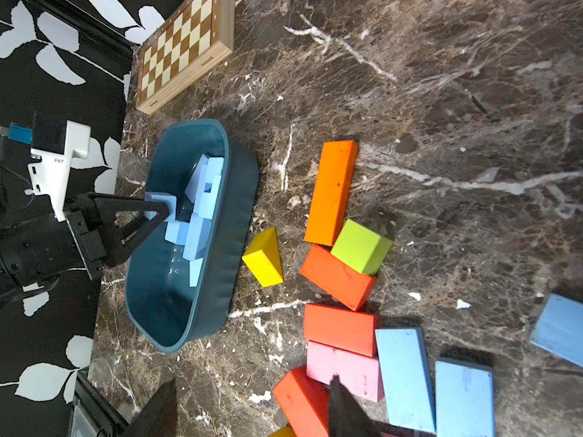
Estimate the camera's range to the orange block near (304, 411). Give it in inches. In this image, the depth of the orange block near (304, 411) is roughly 8.9 inches.
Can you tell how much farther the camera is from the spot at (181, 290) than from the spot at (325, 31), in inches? The range offset of the spot at (181, 290) beyond the spot at (325, 31) is 2.6 inches.
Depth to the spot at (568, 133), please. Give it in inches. Along the camera's viewing axis, the spot at (568, 133) is 7.8 inches out.
